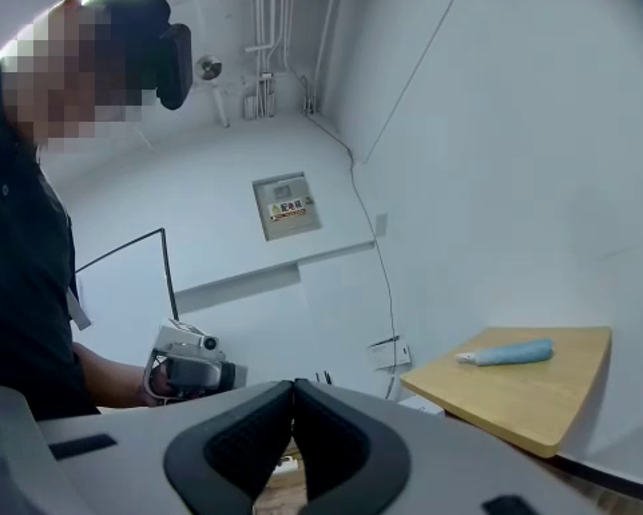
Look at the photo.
- How much more distant than point (167, 179) is point (332, 107)? Roughly is fine.
- 0.4 meters
- How far does the camera sit from point (459, 389)? Roughly is fine.
- 0.5 meters
- Tell me whether point (284, 233) is closer to the camera than point (428, 305). Write 1 for yes and 0 for no.
- 0
- Let me know the depth of point (218, 276). Roughly is fine.
- 1.4 meters
- Give me the range from the camera to point (318, 360). Roughly is fine.
- 1.4 meters
- Measure point (428, 305) to point (459, 389), straight line. Roughly is fine.
- 0.9 meters
